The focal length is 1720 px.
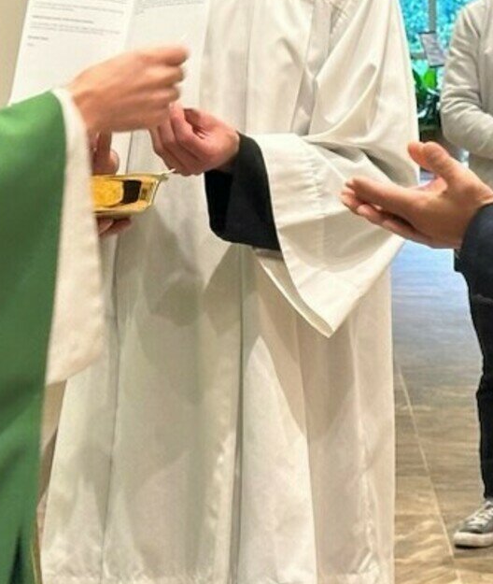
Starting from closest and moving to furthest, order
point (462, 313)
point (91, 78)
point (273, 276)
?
1. point (91, 78)
2. point (273, 276)
3. point (462, 313)

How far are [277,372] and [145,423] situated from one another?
20 centimetres

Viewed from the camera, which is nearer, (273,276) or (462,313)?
(273,276)

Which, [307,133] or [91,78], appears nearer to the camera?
[91,78]

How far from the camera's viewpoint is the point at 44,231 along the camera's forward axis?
1.82 meters

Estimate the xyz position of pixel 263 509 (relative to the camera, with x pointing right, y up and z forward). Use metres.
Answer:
(0.02, -0.29, 2.32)

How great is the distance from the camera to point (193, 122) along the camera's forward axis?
2.20 meters

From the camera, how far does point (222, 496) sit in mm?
2342

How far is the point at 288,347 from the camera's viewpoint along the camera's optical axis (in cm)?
236

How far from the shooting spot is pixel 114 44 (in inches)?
87.8

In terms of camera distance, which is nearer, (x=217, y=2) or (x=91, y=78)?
(x=91, y=78)

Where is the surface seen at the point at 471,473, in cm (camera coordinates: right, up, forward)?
(79, -64, 604)

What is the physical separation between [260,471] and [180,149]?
46 cm

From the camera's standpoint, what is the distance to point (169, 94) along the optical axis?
1.98m

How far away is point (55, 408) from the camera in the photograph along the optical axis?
201cm

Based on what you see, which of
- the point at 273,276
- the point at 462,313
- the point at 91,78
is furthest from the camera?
the point at 462,313

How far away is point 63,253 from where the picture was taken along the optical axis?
183 centimetres

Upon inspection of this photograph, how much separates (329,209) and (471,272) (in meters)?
0.37

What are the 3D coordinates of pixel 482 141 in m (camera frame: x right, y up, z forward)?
(0.66, 0.42, 4.81)

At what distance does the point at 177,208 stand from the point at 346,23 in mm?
348

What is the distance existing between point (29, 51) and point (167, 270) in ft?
1.20

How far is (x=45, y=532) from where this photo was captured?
8.11ft

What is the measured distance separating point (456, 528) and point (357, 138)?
3163 millimetres
